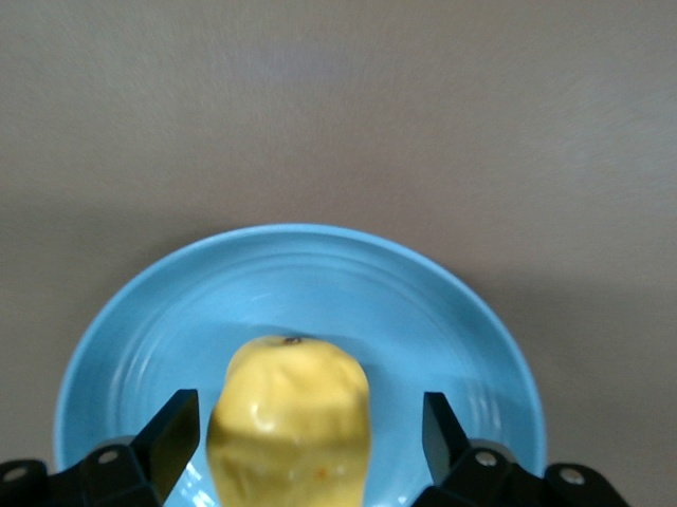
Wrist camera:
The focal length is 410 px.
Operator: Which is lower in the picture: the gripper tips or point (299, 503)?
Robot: Point (299, 503).
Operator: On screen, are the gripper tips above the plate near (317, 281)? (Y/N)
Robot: N.
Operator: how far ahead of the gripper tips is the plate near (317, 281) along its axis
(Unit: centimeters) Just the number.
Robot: 1.5
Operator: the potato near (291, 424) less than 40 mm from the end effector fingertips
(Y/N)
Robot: Y.
